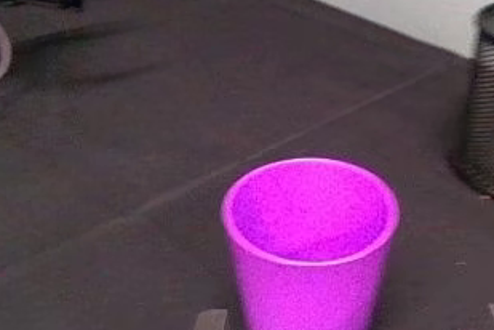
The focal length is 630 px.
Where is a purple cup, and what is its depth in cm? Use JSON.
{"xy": [310, 223], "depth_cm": 27.7}
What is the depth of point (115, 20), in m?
0.61
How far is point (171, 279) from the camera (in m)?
0.31
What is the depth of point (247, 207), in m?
0.26
